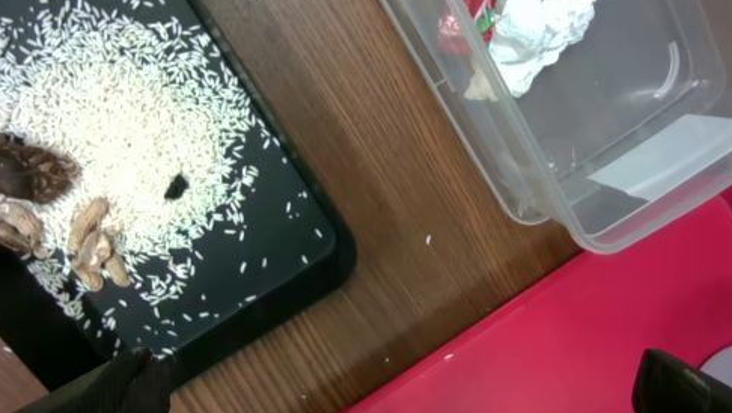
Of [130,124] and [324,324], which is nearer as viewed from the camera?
[130,124]

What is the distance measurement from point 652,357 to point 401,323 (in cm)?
26.1

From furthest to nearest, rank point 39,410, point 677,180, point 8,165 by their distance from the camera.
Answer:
1. point 8,165
2. point 677,180
3. point 39,410

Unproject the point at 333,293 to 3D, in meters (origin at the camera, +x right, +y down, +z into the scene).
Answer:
(-0.021, 0.058, 0.330)

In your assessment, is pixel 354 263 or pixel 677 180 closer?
pixel 677 180

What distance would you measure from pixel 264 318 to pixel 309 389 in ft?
0.203

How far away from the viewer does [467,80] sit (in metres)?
0.301

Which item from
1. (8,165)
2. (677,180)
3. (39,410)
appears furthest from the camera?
(8,165)

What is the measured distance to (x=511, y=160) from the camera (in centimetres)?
31.6

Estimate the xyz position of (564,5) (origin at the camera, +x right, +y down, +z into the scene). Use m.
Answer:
(0.120, -0.122, 0.286)

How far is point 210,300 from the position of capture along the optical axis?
319 millimetres

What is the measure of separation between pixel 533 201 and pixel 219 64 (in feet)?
0.714

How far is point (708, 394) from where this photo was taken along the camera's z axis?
0.070m

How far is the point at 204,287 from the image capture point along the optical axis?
0.317 meters

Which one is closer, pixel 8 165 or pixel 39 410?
pixel 39 410

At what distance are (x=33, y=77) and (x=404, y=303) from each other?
259 millimetres

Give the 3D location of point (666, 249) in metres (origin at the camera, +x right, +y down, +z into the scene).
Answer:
(0.230, 0.033, 0.356)

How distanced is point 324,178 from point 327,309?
0.088m

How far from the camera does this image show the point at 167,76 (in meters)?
0.292

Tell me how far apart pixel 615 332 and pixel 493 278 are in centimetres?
11.3

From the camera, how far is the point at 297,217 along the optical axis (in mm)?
316

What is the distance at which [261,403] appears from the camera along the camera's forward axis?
0.338 m

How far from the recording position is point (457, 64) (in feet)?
0.973
